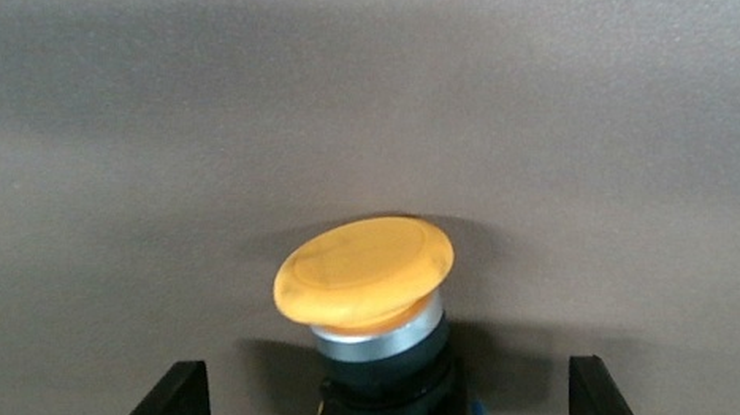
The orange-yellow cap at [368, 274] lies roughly 49 mm from the fingertips.
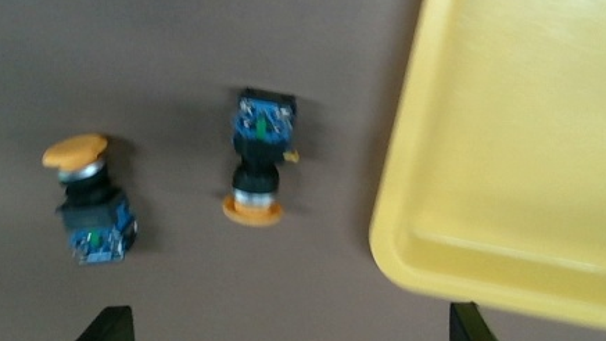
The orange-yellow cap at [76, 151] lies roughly 226 mm from the fingertips.
